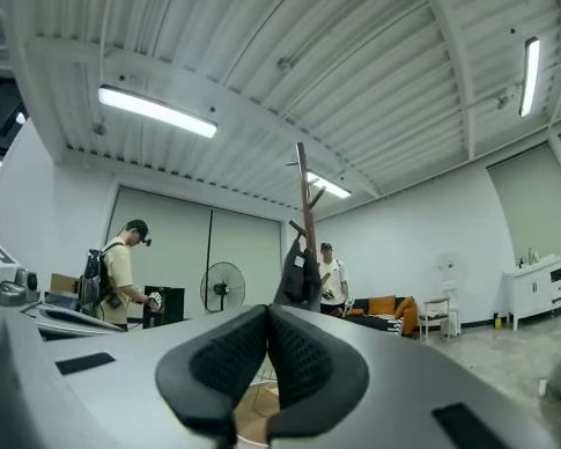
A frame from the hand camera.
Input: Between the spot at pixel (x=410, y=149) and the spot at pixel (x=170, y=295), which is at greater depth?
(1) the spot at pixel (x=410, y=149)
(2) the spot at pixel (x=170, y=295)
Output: (1) the spot at pixel (x=410, y=149)
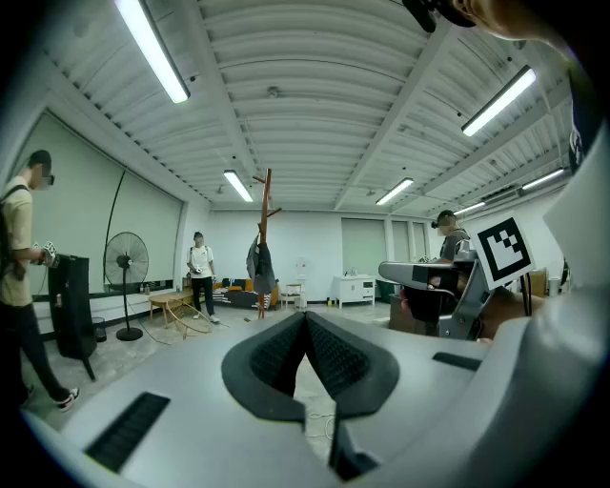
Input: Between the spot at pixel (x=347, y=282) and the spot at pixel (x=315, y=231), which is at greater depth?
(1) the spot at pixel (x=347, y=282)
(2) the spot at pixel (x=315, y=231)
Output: (2) the spot at pixel (x=315, y=231)
